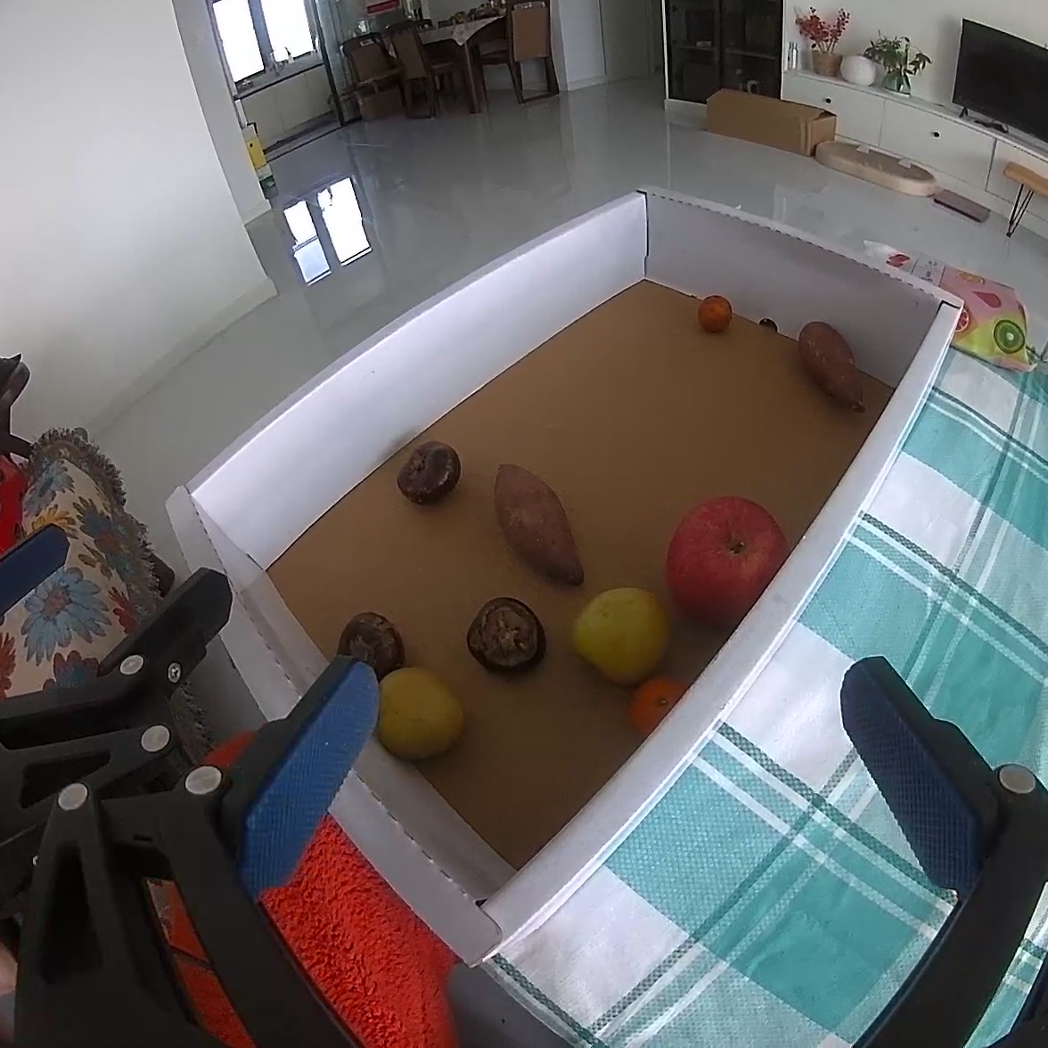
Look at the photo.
Query: What's the grasp width for the small brown round fruit seen at <506, 631>? A rough figure will do. Answer in a sentence.
Result: My estimate is 0.04m.
Query: Looking at this photo, what's the depth of the red apple seen at <729, 547>? A rough figure will do. Tell me briefly.
Result: Approximately 0.27m.
